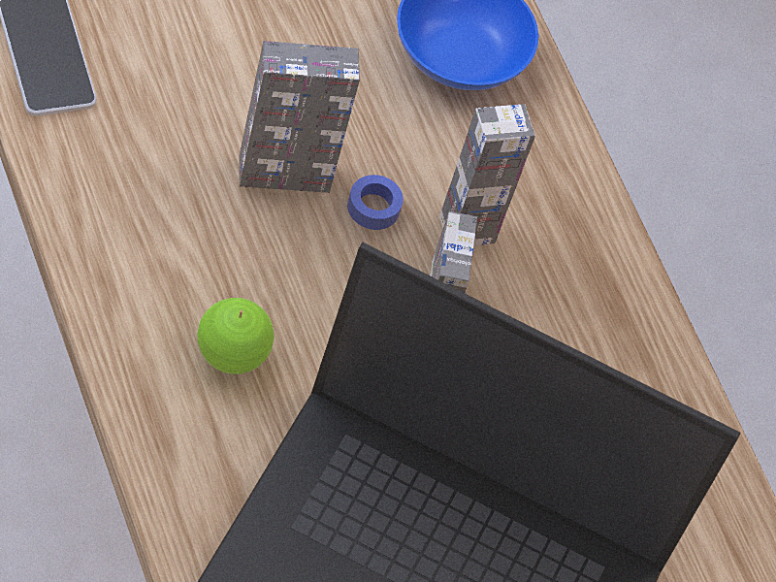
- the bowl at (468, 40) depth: 8.4 feet.
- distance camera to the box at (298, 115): 7.6 feet.
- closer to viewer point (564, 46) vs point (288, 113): Point (288, 113).
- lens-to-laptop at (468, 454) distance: 7.4 feet.
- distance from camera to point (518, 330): 6.9 feet.
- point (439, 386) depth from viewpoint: 7.2 feet.
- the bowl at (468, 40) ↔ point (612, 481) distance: 1.9 feet.
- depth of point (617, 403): 6.9 feet.
